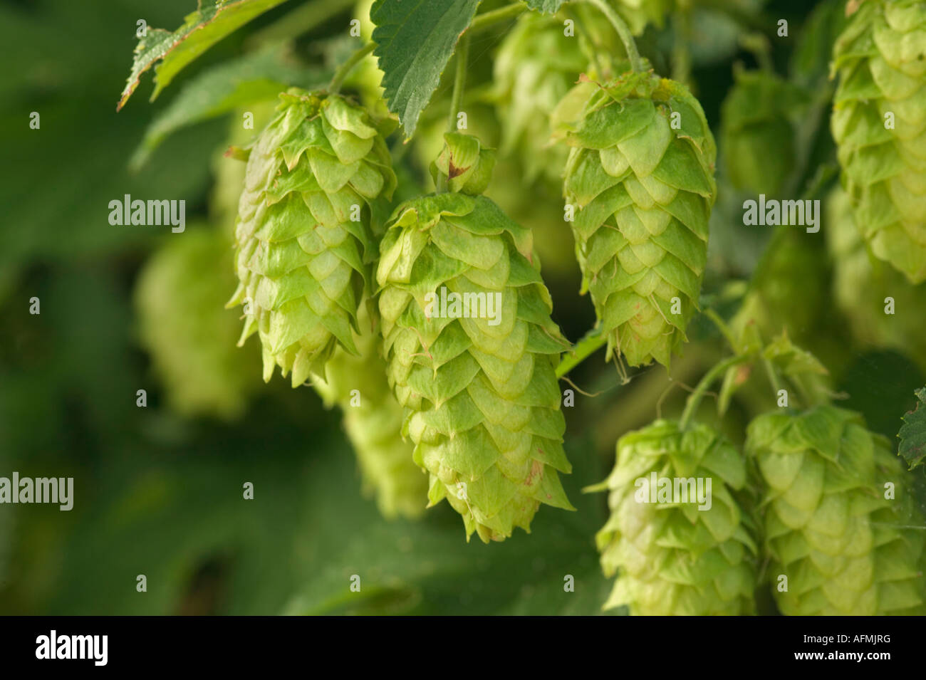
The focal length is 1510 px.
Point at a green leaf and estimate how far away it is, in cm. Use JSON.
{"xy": [228, 92], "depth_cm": 25.0}
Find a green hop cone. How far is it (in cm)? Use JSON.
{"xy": [474, 359], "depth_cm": 19.2}
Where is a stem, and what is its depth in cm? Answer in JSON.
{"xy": [456, 96], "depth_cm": 20.2}
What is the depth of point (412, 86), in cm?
19.4
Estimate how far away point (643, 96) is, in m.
0.195
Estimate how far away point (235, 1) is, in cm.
20.0
